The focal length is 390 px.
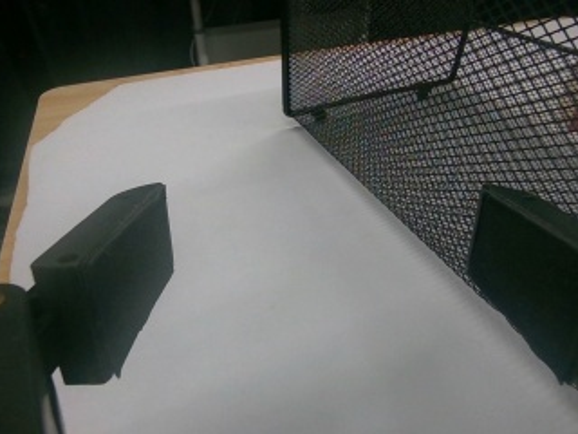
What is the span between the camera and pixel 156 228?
0.095 meters

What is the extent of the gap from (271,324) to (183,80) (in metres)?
0.318

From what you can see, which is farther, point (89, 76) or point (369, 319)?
point (89, 76)

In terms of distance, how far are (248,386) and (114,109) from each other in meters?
0.292

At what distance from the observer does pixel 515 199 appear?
89mm

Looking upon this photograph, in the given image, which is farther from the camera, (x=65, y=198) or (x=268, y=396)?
(x=65, y=198)

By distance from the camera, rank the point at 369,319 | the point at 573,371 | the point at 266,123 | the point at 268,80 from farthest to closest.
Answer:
the point at 268,80, the point at 266,123, the point at 369,319, the point at 573,371

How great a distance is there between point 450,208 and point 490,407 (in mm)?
117

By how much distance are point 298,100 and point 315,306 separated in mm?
175

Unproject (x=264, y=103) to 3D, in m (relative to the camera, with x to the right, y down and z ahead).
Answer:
(-0.022, -0.103, 0.357)

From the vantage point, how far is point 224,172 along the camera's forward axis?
267mm

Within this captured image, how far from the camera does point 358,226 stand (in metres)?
0.221

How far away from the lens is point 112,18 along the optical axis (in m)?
1.201

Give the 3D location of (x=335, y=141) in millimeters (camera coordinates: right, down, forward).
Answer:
(34, -55, 288)

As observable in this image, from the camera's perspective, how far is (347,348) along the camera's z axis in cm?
16.0

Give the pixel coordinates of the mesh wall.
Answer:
(456, 136)

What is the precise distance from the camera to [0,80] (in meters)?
1.164

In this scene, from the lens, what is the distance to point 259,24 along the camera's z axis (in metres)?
1.400
